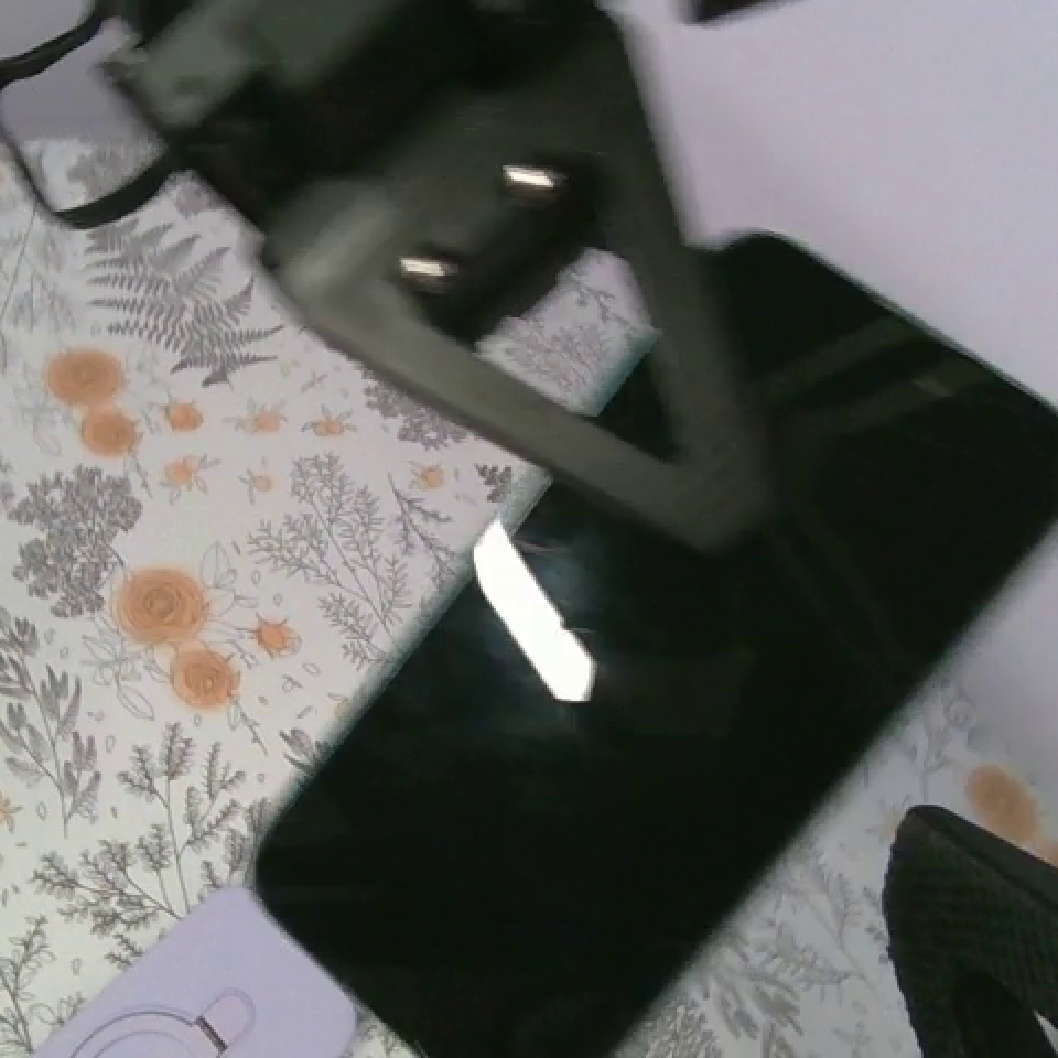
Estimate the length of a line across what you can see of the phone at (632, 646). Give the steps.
Actual span ≈ 6.7 cm
Edge pixels: (489, 532), (821, 798)
Span in pixels = √((821 - 489)² + (798 - 532)²) = 425 px
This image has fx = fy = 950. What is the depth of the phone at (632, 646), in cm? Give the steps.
Distance = focal length · actual span / span in pixels = 950 · 6.7 / 425 = 15.0 cm
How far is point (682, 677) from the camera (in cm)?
15.2
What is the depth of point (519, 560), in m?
0.160
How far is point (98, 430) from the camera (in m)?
0.485
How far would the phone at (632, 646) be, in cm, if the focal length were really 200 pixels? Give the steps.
Distance = focal length · actual span / span in pixels = 200 · 6.7 / 425 = 3.2 cm
